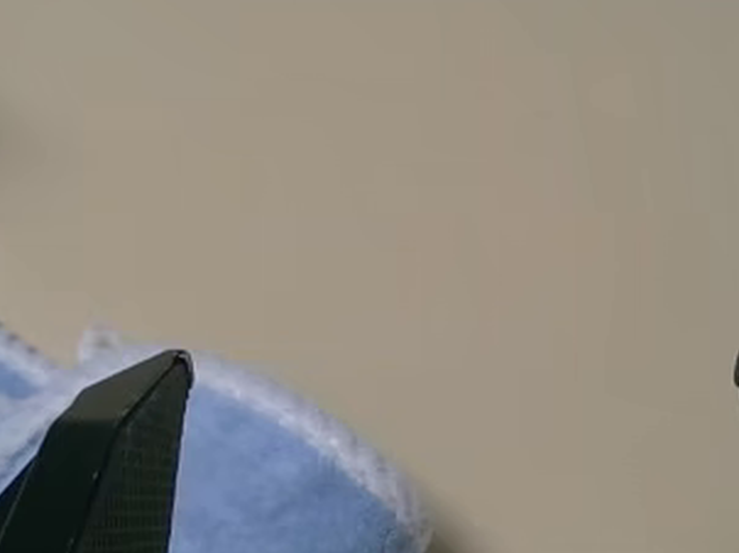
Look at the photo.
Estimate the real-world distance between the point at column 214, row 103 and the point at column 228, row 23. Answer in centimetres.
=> 3.6 cm.
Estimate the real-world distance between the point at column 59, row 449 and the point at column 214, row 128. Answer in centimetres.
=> 22.1 cm.
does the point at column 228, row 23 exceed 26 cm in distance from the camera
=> Yep.
